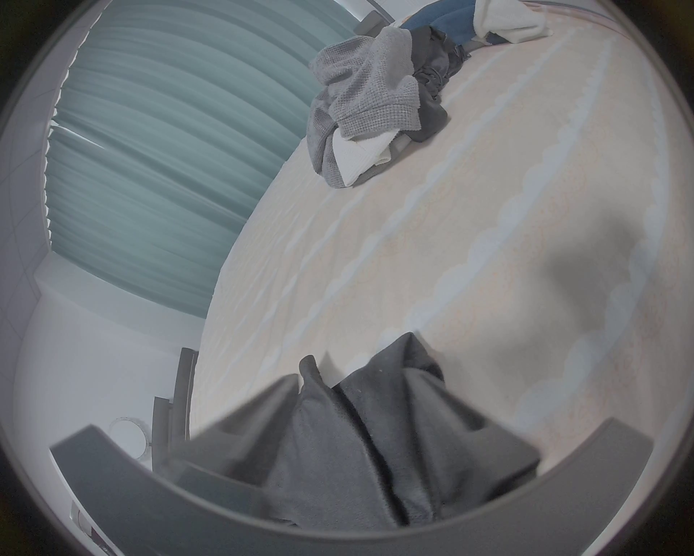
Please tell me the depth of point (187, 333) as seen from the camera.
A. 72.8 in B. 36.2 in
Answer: A
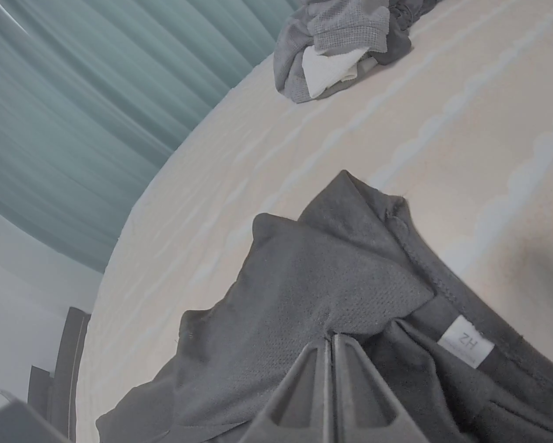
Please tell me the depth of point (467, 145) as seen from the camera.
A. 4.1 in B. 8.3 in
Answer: A
